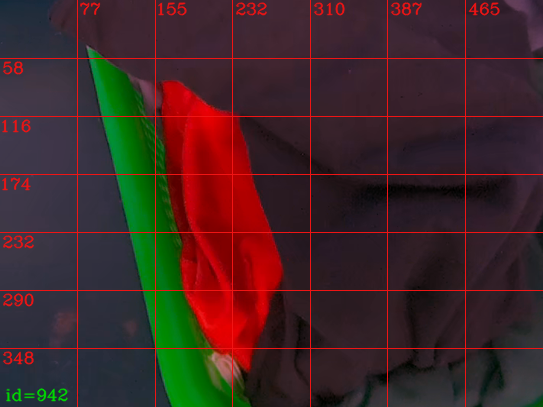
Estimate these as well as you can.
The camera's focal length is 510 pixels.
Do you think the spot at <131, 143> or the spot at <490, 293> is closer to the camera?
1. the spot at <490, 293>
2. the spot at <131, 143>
1
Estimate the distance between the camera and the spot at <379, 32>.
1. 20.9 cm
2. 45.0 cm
1
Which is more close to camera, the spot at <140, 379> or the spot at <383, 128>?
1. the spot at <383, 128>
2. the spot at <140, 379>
1
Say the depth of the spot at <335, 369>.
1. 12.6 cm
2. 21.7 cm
2
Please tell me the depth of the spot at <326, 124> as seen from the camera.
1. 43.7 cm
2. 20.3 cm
2
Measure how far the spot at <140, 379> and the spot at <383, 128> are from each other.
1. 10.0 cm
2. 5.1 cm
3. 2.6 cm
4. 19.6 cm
4
